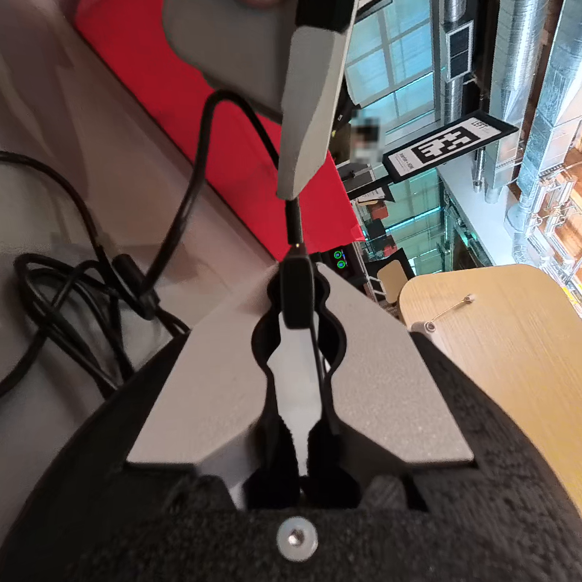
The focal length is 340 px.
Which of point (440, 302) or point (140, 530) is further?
point (440, 302)

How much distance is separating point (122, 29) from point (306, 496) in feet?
1.005

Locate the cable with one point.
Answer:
(294,221)

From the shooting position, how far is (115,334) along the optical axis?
133 millimetres

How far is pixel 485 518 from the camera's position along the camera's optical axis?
5.3 cm

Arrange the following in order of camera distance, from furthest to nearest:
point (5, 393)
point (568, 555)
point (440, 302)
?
1. point (440, 302)
2. point (5, 393)
3. point (568, 555)

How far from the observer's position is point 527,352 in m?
0.385

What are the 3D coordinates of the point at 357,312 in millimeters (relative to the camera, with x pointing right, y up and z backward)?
(20, -7, -102)

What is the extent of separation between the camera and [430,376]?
3.13 inches

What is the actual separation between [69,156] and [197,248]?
3.63 inches

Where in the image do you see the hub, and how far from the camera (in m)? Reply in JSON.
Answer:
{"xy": [296, 303], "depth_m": 0.102}

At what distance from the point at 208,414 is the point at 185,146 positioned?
0.805 ft

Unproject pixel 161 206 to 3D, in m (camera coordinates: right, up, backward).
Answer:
(-0.078, 0.050, -0.213)

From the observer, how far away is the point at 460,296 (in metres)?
0.414

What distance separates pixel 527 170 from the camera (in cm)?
407.6

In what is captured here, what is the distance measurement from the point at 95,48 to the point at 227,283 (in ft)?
0.519

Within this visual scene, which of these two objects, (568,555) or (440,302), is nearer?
(568,555)

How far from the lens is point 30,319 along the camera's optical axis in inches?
4.35

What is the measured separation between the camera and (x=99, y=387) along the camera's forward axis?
0.116 meters
